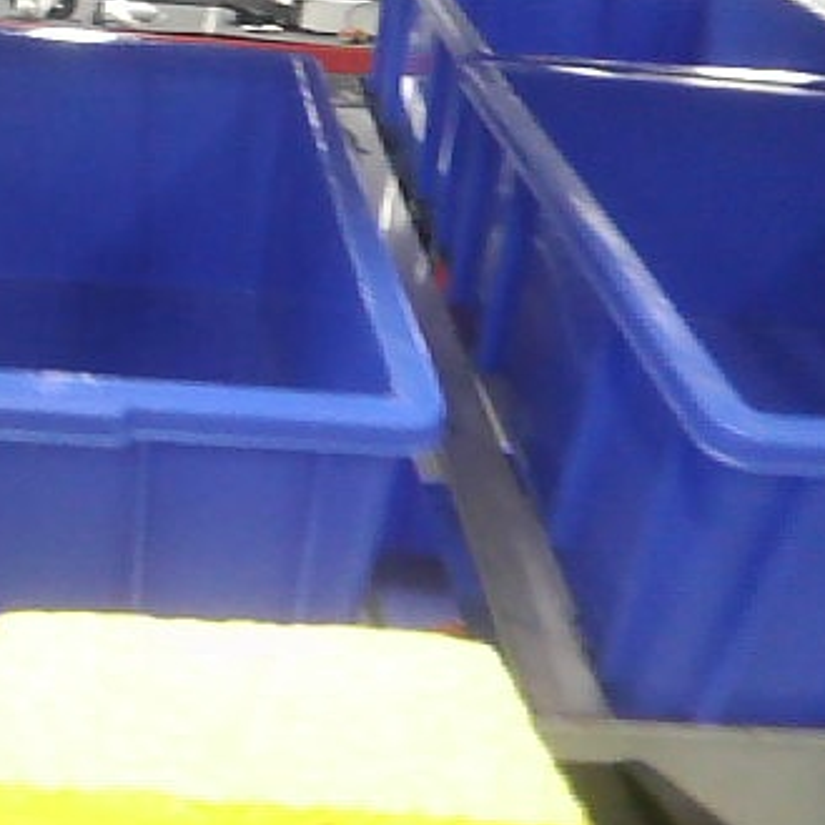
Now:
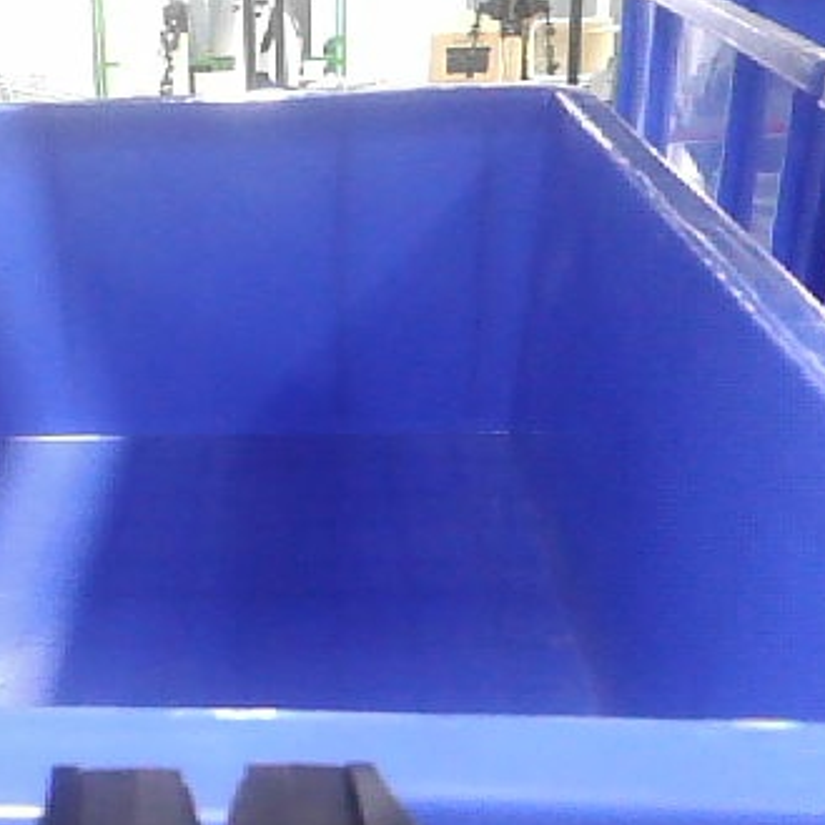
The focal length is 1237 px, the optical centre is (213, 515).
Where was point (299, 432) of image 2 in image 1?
[110, 281]
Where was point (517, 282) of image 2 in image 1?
[264, 187]
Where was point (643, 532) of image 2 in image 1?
[296, 350]
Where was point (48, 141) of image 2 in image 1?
out of view
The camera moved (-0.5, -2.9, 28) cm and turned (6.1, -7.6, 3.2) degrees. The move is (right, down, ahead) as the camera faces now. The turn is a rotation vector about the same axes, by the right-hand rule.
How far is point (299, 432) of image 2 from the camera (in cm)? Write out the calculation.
In image 1: (110, 281)
Lens distortion: small
With the camera's turn undone = (110, 281) rotated by (-6.1, 7.6, -3.2) degrees = (266, 417)
Disparity in x = 266 - 299 = -33 px
Pixels from centre = 266 - 213 = 53 px
Depth = (focal length * move right - pixels from centre * move ahead) / disparity = (1237 * (-0.5) - 53 * 28) / (-33) = (-618.5 - 1484) / (-33) = -2102.5 / (-33) = 63.7 cm
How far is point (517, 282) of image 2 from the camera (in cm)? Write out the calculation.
In image 1: (264, 187)
Lens distortion: small
With the camera's turn undone = (264, 187) rotated by (-6.1, 7.6, -3.2) degrees = (413, 314)
Disparity in x = 413 - 517 = -104 px
Pixels from centre = 413 - 213 = 200 px
Depth = (focal length * move right - pixels from centre * move ahead) / disparity = (1237 * (-0.5) - 200 * 28) / (-104) = (-618.5 - 5600) / (-104) = -6218.5 / (-104) = 59.8 cm
